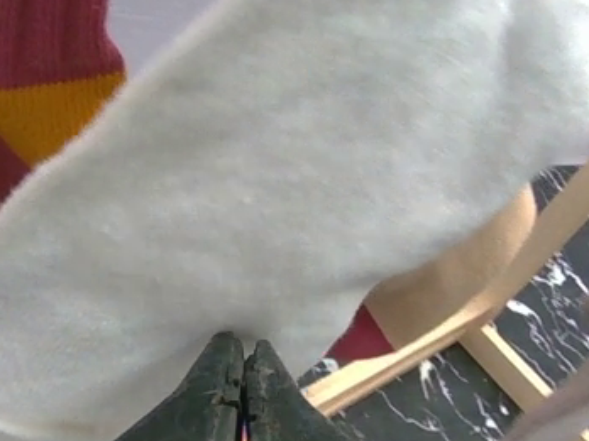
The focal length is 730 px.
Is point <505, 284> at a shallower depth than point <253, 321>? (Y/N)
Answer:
N
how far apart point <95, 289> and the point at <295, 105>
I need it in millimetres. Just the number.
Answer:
53
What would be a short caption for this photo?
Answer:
Pale fabric close to a gripper
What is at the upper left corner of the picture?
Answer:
It is a piece of dark red knitted fabric with a yellow-orange band.
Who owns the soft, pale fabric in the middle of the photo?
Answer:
Can't tell from the photo
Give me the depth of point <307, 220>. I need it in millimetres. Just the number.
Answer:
129
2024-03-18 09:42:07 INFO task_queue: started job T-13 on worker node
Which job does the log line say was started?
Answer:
The log line says job T-13 was started.
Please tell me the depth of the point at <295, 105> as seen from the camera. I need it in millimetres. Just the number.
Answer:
120
